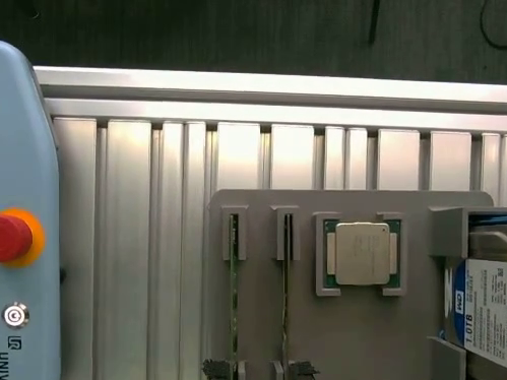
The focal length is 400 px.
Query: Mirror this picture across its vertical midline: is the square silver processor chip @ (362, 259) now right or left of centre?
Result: left
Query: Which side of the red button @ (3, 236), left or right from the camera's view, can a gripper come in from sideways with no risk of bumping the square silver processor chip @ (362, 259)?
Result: left
